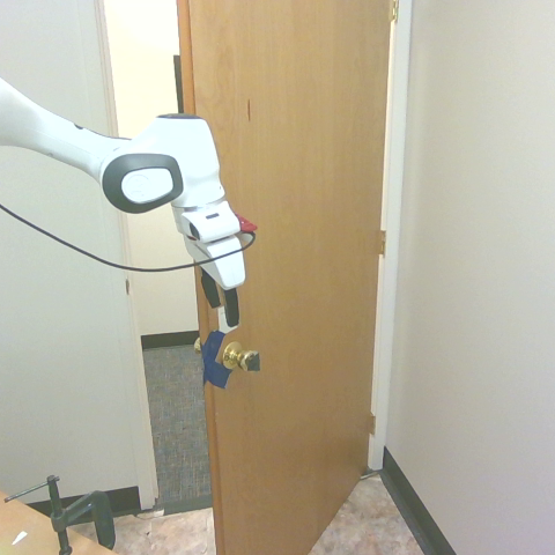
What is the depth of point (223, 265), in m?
0.676
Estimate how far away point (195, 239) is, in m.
0.726
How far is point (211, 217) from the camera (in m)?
0.682
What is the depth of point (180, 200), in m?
0.683
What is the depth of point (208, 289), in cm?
83.4
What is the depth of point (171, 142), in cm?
63.9
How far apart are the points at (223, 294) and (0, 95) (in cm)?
39.5
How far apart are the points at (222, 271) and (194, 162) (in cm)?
16.3
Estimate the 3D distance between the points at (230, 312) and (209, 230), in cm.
16.5
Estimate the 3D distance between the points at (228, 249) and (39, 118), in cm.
31.8
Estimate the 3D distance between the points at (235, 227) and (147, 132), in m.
0.181
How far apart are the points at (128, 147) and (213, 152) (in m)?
0.119
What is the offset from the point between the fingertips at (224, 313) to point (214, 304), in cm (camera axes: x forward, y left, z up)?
2.9, 2.3, 1.5
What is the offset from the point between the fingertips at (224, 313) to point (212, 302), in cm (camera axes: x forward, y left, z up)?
2.5, 2.7, 2.0
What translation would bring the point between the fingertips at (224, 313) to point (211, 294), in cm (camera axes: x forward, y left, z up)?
1.8, 2.8, 3.5
